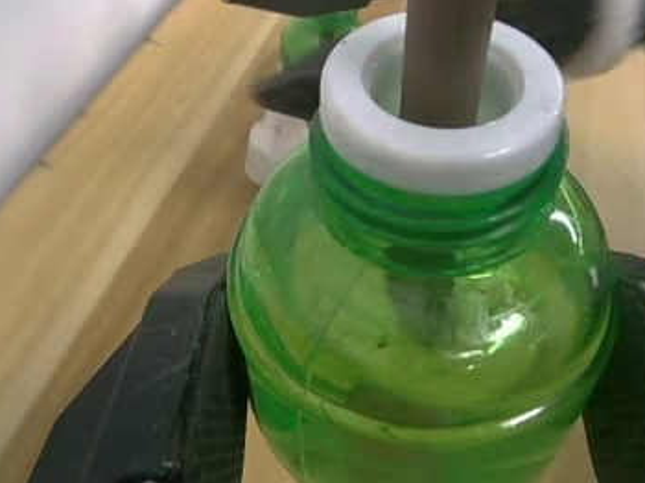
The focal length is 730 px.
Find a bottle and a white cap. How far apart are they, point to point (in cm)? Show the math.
Bottle: pixel (424, 314), depth ~ 6.7 cm
White cap: pixel (492, 153), depth ~ 5.9 cm
Difference in the image plane ~ 1.5 cm
Depth difference = 6.7 - 5.9 = 0.8 cm
Distance = sqrt(difference in the image plane**2 + depth difference**2) = sqrt(1.5**2 + 0.8**2) = 1.7 cm
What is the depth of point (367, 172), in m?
0.062
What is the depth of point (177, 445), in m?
0.060
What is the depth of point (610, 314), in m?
0.076
